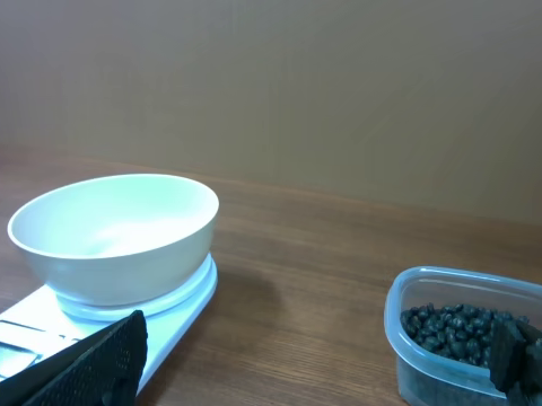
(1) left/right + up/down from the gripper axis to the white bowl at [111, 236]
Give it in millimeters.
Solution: left by 229 / down by 122
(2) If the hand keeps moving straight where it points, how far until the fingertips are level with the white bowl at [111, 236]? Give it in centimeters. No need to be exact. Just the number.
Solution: 26
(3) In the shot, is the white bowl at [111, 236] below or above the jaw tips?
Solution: Above
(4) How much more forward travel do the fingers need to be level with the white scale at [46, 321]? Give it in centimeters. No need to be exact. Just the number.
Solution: 16
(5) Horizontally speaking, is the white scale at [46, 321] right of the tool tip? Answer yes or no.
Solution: No
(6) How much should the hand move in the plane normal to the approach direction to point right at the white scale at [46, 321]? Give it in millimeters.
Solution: left by 235 / down by 147
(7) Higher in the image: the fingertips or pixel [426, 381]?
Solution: The fingertips
